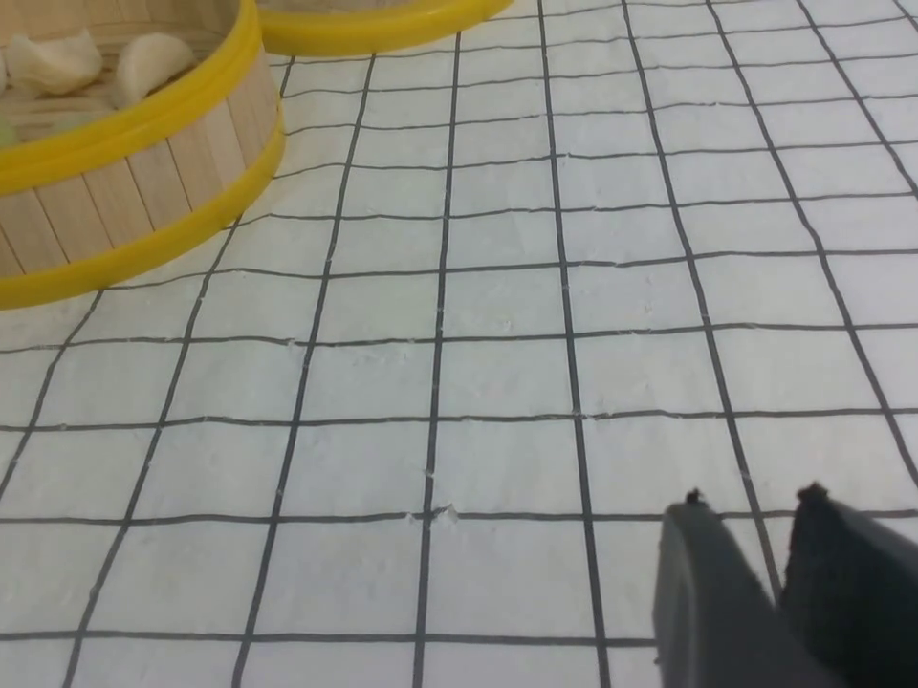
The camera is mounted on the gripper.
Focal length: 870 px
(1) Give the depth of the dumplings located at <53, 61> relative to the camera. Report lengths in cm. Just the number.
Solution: 44.0
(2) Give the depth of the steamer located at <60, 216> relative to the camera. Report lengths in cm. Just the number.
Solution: 35.3
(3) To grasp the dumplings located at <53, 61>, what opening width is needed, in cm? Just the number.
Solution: 2.7
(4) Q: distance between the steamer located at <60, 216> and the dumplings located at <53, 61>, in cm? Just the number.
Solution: 13.2
